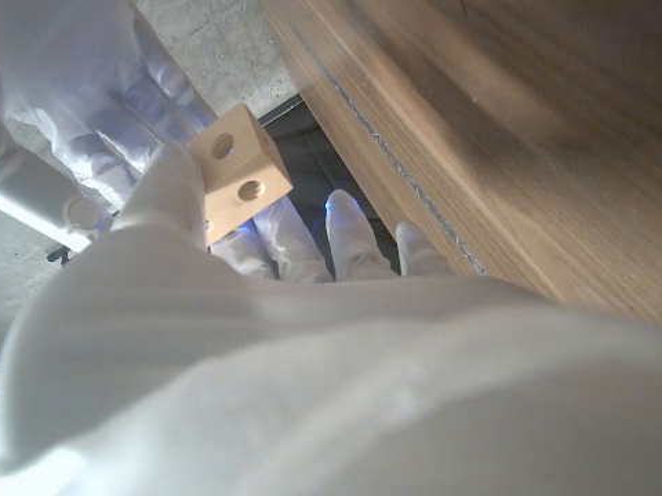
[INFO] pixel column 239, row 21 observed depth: 67 centimeters
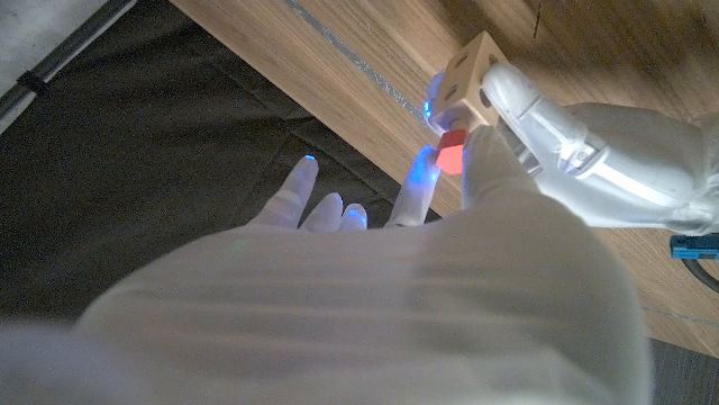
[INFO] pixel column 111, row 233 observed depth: 47 centimeters
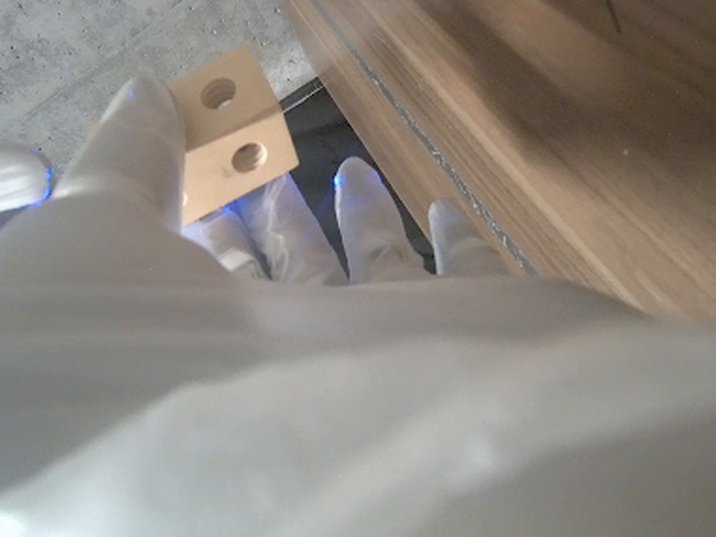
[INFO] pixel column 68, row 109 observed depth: 64 centimeters
